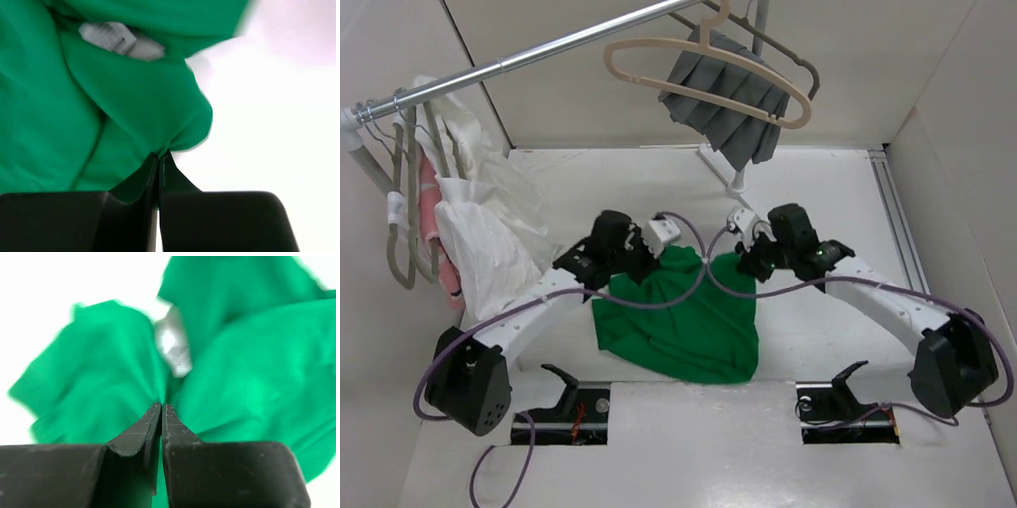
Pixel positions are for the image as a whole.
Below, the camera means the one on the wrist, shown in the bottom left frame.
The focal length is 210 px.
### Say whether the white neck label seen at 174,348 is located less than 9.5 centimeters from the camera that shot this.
No

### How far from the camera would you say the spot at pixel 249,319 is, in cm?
Roughly 20.1 centimeters

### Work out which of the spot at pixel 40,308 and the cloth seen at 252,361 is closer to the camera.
The cloth seen at 252,361

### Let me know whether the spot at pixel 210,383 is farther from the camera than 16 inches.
No

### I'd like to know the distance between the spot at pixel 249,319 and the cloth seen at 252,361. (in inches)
Roughly 1.6 inches

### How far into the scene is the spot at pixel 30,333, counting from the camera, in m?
Roughly 0.248 meters

